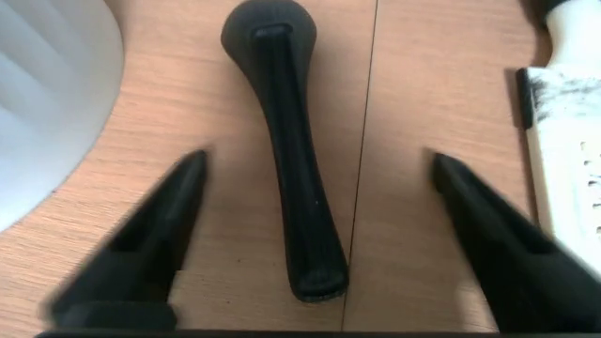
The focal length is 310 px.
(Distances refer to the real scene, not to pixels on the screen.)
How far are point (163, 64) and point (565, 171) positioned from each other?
0.596 ft

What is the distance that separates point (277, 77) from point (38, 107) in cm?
9.1

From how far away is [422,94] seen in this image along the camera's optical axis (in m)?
0.142

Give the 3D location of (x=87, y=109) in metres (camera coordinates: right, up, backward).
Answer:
(-0.092, 0.025, -0.133)

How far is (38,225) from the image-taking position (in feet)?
0.422

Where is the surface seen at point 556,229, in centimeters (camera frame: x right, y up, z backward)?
(9.8, -2.4, -11.7)

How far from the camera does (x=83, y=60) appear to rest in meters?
0.129

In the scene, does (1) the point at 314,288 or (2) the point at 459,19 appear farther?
(2) the point at 459,19

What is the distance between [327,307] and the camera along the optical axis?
0.116 metres

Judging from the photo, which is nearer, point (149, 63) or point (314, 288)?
point (314, 288)

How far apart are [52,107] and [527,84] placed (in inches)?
7.73

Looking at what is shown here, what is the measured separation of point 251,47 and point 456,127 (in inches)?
3.79

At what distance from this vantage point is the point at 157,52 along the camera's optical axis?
151 millimetres

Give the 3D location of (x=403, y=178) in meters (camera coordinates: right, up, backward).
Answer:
(0.044, -0.005, -0.132)

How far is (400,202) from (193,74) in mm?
111

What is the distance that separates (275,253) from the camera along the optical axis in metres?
0.123

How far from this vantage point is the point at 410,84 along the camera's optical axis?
143 millimetres

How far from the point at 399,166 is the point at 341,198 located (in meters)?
0.029

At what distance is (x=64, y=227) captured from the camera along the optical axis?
5.04 inches

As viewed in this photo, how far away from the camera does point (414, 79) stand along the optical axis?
5.66 inches
